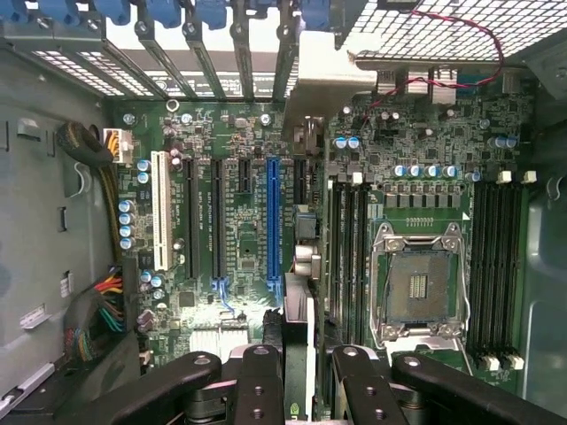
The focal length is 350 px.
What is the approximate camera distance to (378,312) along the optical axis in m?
0.278

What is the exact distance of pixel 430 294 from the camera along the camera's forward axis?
0.917 ft

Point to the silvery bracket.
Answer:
(314,84)

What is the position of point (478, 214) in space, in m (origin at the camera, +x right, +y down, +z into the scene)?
(0.155, -0.001, 0.274)

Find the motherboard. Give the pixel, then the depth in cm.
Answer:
[221, 150], 26.3 cm

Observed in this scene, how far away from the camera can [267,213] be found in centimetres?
26.5

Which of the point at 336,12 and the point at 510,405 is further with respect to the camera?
the point at 336,12

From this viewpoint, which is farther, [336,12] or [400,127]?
[400,127]

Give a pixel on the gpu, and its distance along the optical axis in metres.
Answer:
(299, 311), 0.133 metres

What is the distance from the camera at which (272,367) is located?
0.317 ft

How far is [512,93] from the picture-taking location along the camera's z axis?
0.246 meters

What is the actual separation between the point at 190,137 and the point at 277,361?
20.0cm

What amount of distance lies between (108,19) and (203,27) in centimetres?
4.0

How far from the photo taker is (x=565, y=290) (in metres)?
0.249

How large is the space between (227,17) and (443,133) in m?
0.195

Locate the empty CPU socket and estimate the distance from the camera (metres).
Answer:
(423, 283), 0.279 metres

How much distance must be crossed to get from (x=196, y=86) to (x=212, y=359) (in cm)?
18.2

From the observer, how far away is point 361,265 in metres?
0.273

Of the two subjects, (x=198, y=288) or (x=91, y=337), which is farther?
(x=198, y=288)

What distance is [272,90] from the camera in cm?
23.5

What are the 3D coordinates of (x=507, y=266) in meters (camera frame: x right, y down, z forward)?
(0.182, 0.041, 0.281)
